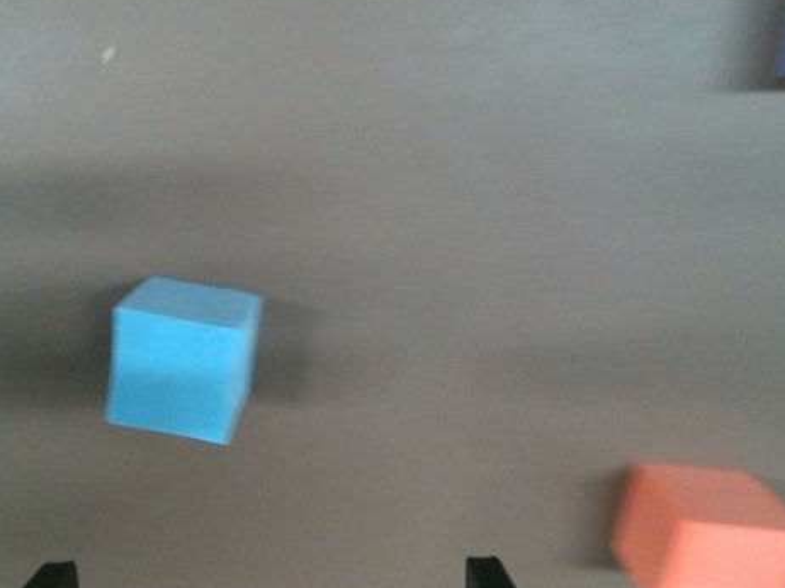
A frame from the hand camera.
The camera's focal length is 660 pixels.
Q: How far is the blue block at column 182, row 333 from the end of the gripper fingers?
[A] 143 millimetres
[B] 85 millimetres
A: [A] 143 millimetres
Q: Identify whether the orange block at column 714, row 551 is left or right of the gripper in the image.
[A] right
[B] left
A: [A] right
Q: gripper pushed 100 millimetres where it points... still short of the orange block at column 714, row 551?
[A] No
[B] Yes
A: [B] Yes
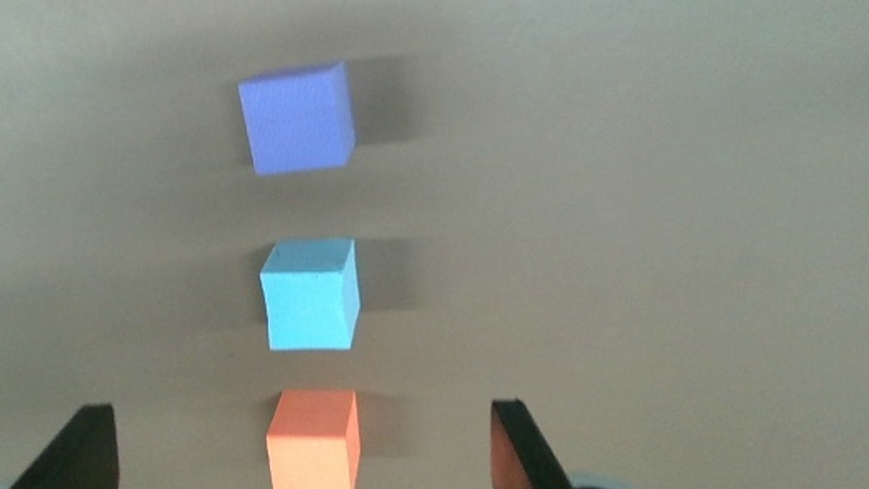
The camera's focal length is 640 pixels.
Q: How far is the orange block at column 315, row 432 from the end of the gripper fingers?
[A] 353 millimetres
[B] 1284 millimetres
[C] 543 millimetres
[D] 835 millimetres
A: [A] 353 millimetres
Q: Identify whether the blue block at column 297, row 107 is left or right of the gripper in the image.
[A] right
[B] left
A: [B] left
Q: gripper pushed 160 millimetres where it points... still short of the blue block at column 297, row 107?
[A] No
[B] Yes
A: [B] Yes
